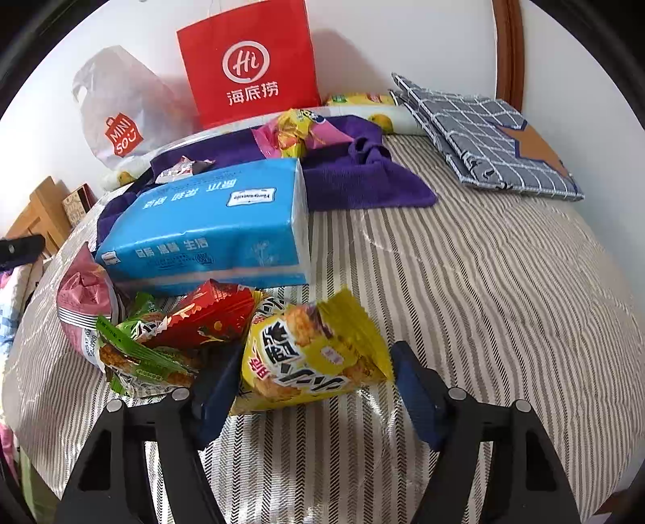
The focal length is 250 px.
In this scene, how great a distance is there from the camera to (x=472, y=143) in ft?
0.730

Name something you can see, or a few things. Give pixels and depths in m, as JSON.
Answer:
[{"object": "yellow snack packet", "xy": [311, 355], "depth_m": 0.083}, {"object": "folded grey checked pillowcase", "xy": [492, 133], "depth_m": 0.269}]

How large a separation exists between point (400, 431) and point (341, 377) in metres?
0.045

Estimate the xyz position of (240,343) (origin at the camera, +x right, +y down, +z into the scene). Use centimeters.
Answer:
(-3.5, 2.8, 10.3)

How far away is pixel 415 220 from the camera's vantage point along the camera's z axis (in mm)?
195

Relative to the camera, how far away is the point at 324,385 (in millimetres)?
94

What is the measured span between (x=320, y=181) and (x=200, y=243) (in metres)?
0.112

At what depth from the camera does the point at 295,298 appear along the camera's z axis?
0.156 m

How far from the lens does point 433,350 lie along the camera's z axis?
0.122 meters

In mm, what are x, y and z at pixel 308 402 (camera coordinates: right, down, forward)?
(-5, 60, 112)

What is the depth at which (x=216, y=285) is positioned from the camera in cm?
11.4

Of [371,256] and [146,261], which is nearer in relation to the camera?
[146,261]

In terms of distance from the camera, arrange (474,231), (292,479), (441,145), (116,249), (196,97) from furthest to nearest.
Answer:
1. (196,97)
2. (441,145)
3. (474,231)
4. (116,249)
5. (292,479)

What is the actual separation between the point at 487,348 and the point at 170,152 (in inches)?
19.39

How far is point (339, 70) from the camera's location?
38.7cm

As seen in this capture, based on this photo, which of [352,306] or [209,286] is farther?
[209,286]

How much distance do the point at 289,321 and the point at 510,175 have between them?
11.35 inches

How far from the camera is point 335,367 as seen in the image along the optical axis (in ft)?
0.292
